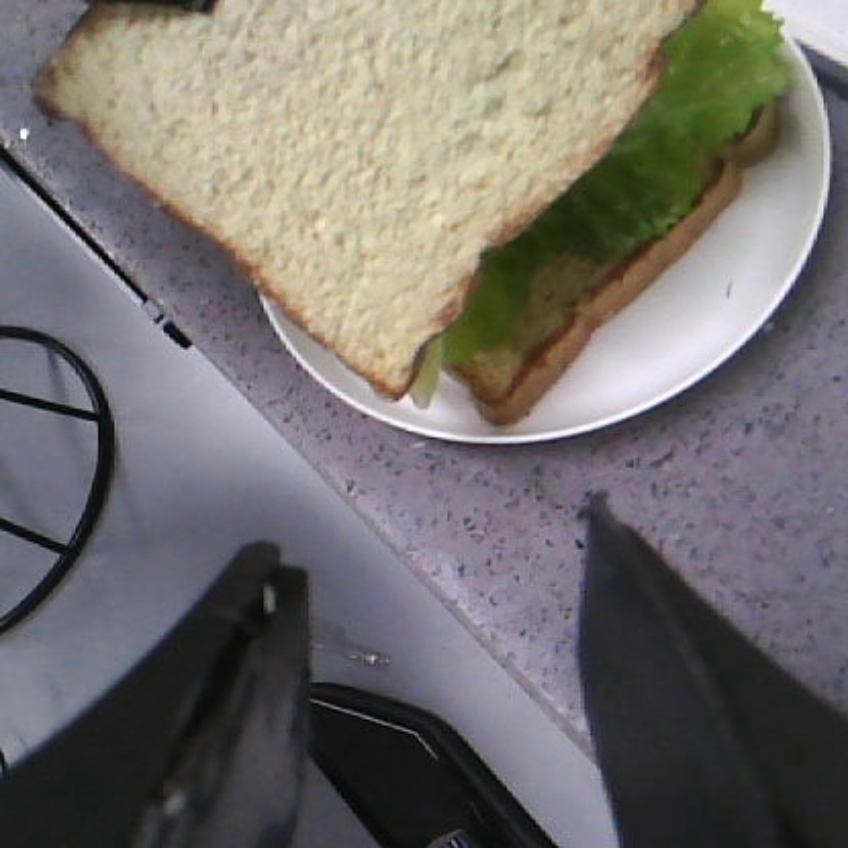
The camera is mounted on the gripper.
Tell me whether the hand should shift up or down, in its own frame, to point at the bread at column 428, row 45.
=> up
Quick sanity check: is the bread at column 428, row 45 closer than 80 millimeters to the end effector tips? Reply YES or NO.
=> NO
